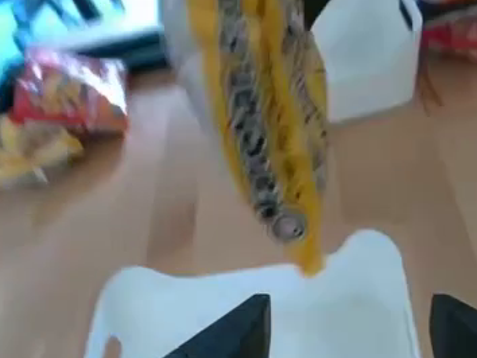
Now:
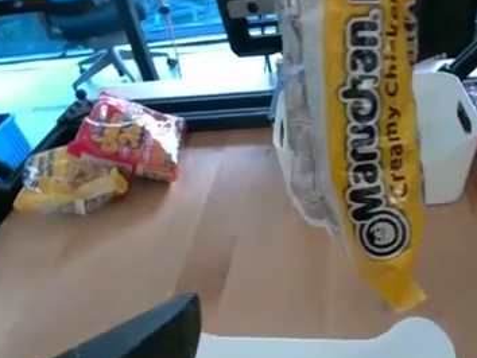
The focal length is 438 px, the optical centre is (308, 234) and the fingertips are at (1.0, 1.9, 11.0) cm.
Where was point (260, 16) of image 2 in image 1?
out of view
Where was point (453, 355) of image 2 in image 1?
[401, 265]
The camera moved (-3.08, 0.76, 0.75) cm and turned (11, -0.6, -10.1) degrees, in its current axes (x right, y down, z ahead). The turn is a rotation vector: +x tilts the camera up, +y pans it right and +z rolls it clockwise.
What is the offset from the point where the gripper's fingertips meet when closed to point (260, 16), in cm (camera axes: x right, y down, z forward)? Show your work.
Same point in image 1: out of view, so can't triangulate
Depth by eye ≈ 26.4 cm
Right of the camera ≈ -2.9 cm
Down from the camera ≈ -13.3 cm
From the fingertips = (right, down, depth) − fingertips = (-2.9, -13.3, 26.4) − (1.0, 1.9, 11.0) = (-3.9, -15.2, 15.4) cm
If I closed now, would that point be between the fingertips? no
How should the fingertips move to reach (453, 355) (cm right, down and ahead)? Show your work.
Same point in image 1: (401, 265)
Lens distortion: small
With the camera's turn undone = (401, 265) rotated by (-11, 0.6, 10.1) degrees = (395, 369)
Parallax in x = 395 − 453 = -58 px
Pixels from centre = 395 − 308 = 87 px
Depth = (focal length × move right − pixels from centre × move ahead) / parallax = (438 × (-3.08) − 87 × 0.75) / (-58) = (-1349.04 − 65.25) / (-58) = -1414.29 / (-58) = 24.4 cm
Right of the camera = (x − centre x) × depth / focal length = (453 − 308) × 24.4 / 438 = 8.1 cm
Down from the camera = (y − centre y) × depth / focal length = (355 − 234) × 24.4 / 438 = 6.7 cm
From the fingertips = (right, down, depth) − fingertips = (8.1, 6.7, 24.4) − (1.0, 1.9, 11.0) = (7.1, 4.8, 13.4) cm
If I closed now, would that point be between the fingertips? no
